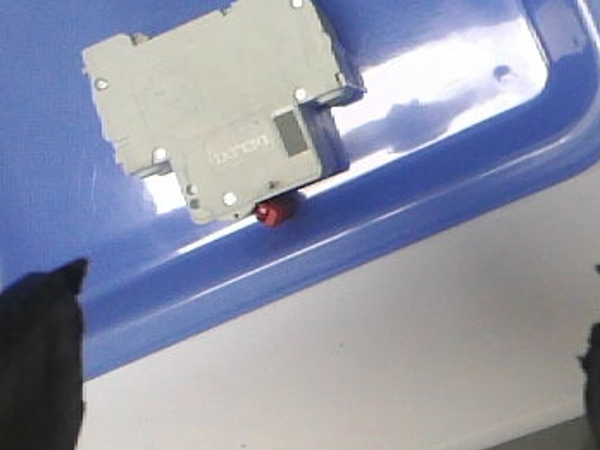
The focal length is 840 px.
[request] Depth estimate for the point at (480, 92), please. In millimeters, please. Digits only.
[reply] 278
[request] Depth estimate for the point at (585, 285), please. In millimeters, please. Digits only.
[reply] 281
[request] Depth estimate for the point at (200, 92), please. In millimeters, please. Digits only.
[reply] 260
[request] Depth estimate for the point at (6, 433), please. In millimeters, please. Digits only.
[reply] 92
